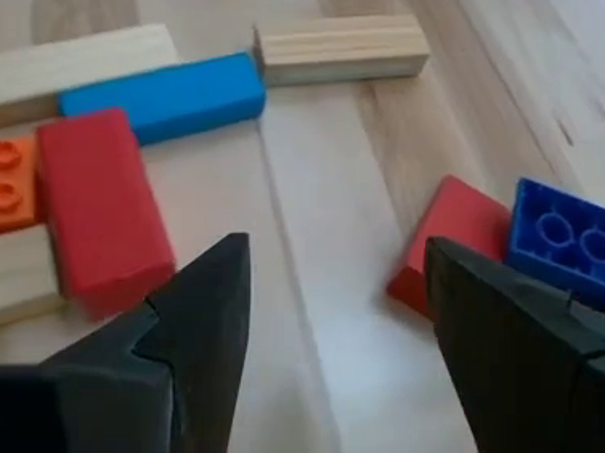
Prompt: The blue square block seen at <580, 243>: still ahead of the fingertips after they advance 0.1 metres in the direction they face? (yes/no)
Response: no

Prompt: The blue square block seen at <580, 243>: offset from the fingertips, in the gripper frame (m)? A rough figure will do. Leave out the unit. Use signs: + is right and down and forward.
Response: [0.09, 0.03, 0.07]

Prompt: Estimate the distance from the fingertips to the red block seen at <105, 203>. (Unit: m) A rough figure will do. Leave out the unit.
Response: 0.08

